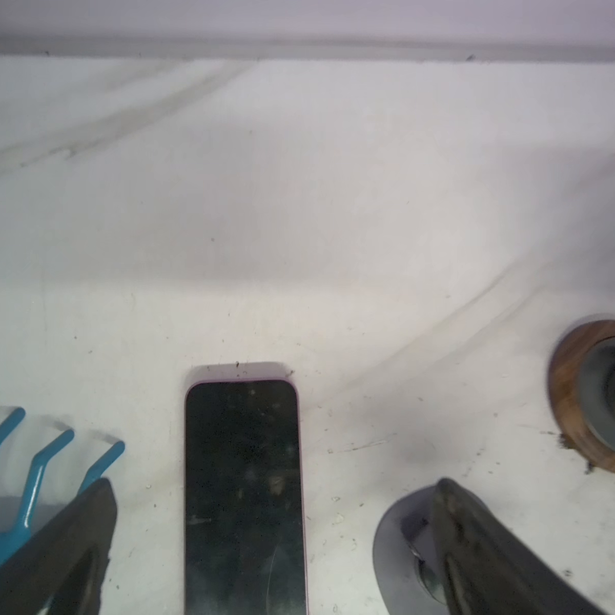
In the direction the gripper is pointing, how far off is the flat pink-edged phone at pixel (243, 510), in centimetres? Use a full sentence.
Projected onto the approach axis, the distance from the fingertips to the flat pink-edged phone at pixel (243, 510) comes to 6.9 centimetres.
Lateral offset direction of the flat pink-edged phone at pixel (243, 510) relative to the TCP: left or right? Use a full sentence.
From the hand's current position, the flat pink-edged phone at pixel (243, 510) is to the left.
How far is the flat pink-edged phone at pixel (243, 510) from the tool's pointing line, up or down, in the wrist camera image, in centimetres? Use a full sentence.
The TCP, moving up or down in the tool frame to center on the flat pink-edged phone at pixel (243, 510), needs to go 10.8 centimetres down.
